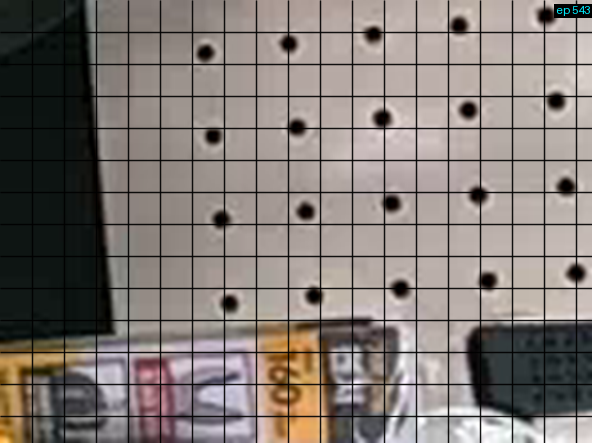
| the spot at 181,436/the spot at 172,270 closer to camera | the spot at 181,436 |
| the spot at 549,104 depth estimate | 14.0 inches |
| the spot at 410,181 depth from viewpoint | 13.7 inches |
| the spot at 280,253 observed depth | 13.7 inches |
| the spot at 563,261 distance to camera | 13.9 inches |
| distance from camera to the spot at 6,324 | 14.5 inches |
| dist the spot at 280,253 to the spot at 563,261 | 3.8 inches |
